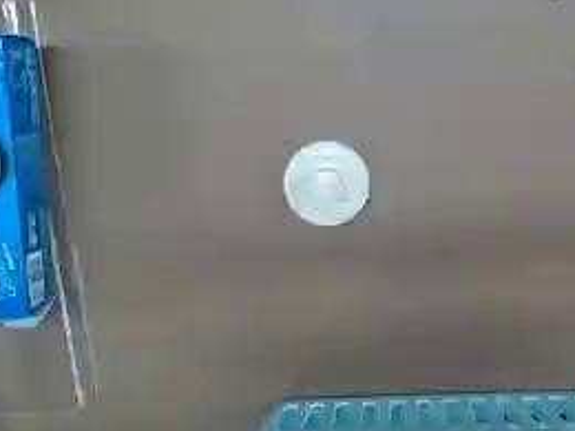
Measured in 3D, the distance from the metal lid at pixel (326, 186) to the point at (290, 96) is 6.8 centimeters.
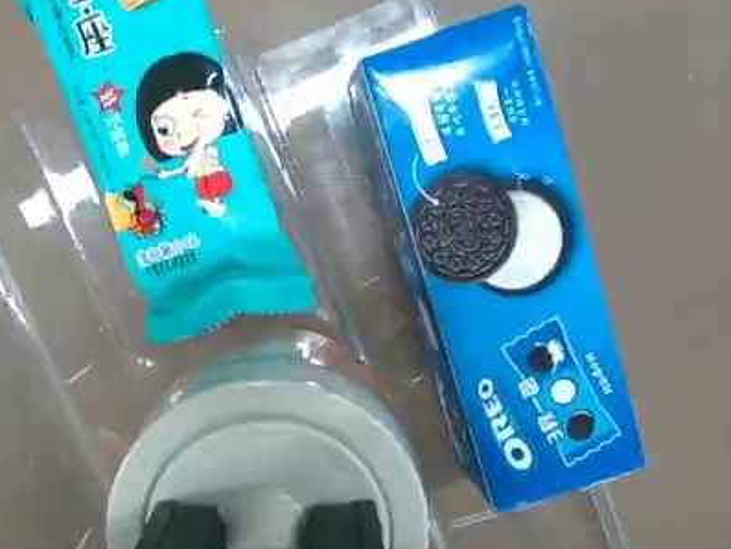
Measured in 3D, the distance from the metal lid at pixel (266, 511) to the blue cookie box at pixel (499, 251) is 14.1 centimeters.
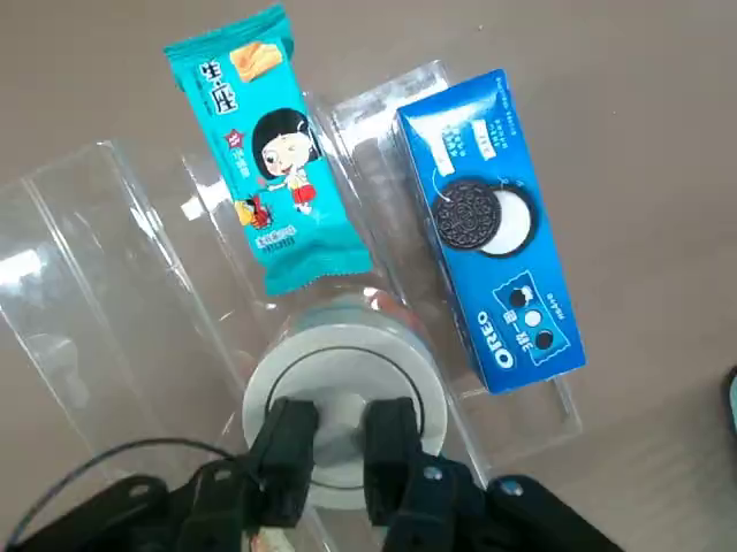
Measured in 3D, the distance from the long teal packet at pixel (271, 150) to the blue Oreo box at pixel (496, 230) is 12.9 centimeters.
